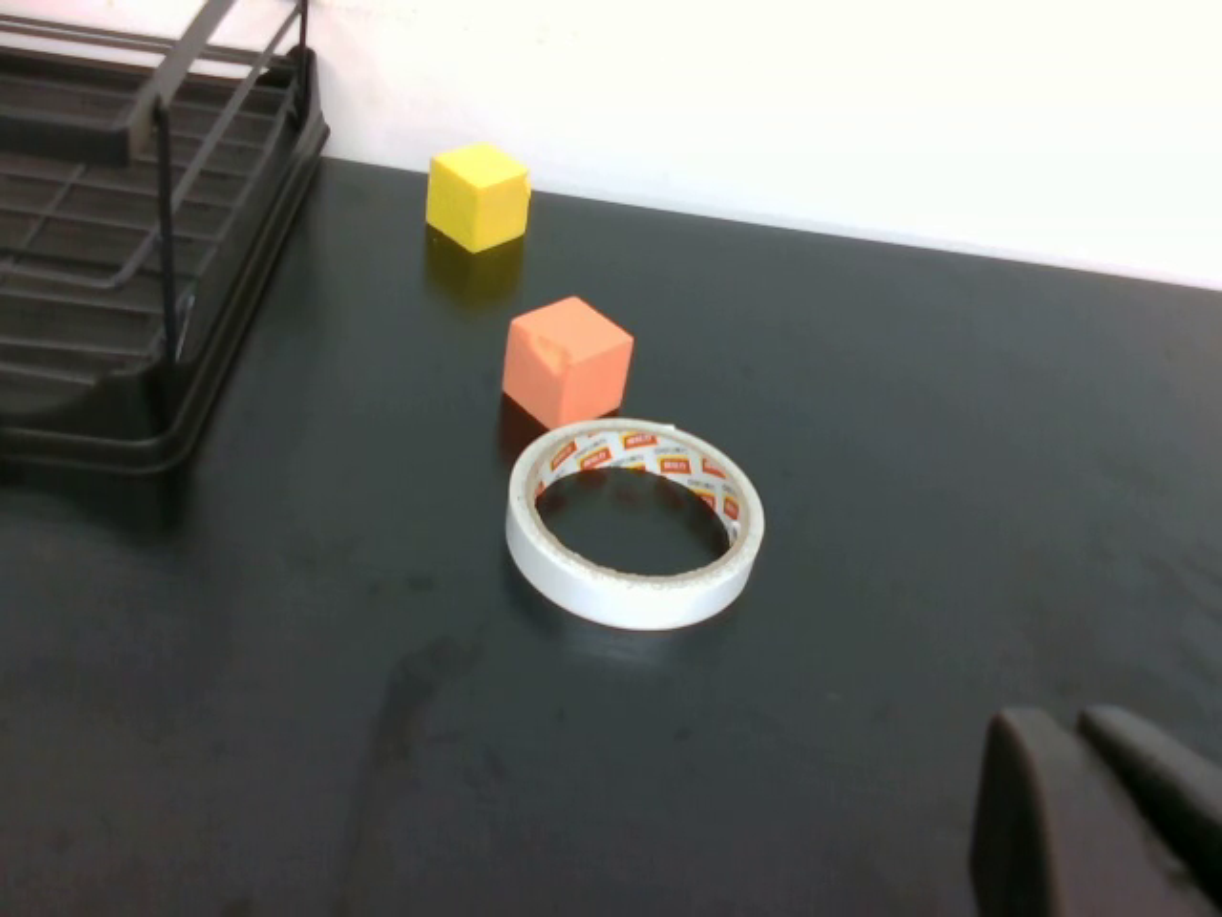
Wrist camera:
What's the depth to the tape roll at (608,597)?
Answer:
39.9 centimetres
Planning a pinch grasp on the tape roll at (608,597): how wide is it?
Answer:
9.3 centimetres
